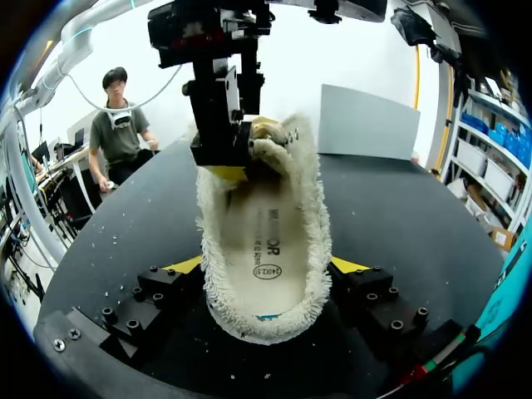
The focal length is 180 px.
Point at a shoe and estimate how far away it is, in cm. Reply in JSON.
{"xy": [264, 224], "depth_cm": 12.5}
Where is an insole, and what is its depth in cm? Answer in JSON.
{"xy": [264, 247], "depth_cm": 11.3}
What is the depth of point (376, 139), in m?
0.32
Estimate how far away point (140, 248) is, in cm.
13.5
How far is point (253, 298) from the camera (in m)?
0.09
